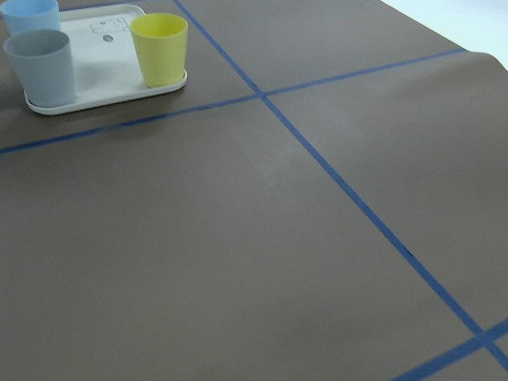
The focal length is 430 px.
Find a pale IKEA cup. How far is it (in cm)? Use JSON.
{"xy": [158, 58], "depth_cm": 56.0}
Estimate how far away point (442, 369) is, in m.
0.331
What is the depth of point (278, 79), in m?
0.641
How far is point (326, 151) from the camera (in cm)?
52.1
